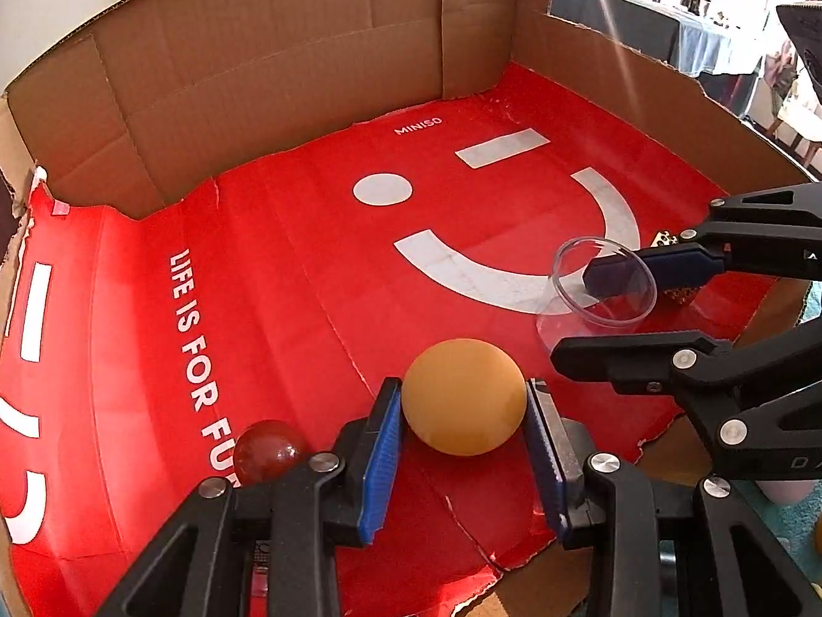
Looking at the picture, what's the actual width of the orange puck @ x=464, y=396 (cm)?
3.7
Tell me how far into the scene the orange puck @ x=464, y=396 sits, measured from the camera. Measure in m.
0.109
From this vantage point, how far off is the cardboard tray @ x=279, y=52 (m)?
0.172
